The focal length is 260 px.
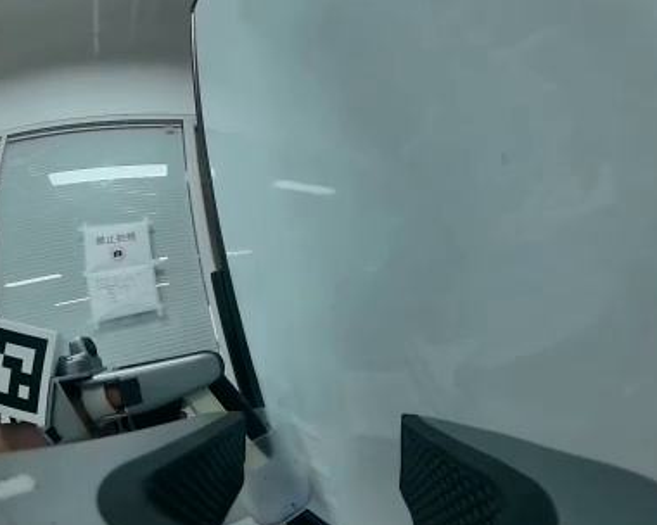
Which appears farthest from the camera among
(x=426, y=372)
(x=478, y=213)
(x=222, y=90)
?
(x=222, y=90)

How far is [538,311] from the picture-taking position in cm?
7.8

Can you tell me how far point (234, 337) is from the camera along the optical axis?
0.29 m

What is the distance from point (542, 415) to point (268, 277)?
206mm

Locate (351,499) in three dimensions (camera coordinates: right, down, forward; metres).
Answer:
(0.021, 0.198, 0.166)

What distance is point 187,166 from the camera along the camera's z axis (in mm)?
1343

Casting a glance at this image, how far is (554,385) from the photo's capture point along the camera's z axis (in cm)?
7.2

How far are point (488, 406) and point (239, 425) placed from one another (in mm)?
102

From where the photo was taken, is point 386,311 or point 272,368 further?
point 272,368

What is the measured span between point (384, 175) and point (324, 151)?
1.93 inches

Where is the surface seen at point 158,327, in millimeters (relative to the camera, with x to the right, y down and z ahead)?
(-799, 286, 1062)

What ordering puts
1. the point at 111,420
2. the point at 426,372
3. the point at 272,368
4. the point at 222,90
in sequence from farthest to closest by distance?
1. the point at 222,90
2. the point at 272,368
3. the point at 111,420
4. the point at 426,372

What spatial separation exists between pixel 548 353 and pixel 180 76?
219.0 cm

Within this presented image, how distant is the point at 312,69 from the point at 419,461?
213mm

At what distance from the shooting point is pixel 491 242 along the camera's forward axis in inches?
3.55

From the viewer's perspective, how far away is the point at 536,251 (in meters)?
0.08

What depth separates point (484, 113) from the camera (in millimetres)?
86

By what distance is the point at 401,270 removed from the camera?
12.2 cm

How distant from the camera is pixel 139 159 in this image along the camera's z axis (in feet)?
3.98

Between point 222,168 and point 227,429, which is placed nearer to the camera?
point 227,429

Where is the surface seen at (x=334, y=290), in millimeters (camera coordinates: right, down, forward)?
(4, 18, 160)

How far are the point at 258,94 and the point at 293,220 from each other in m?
0.12

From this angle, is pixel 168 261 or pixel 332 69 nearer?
pixel 332 69
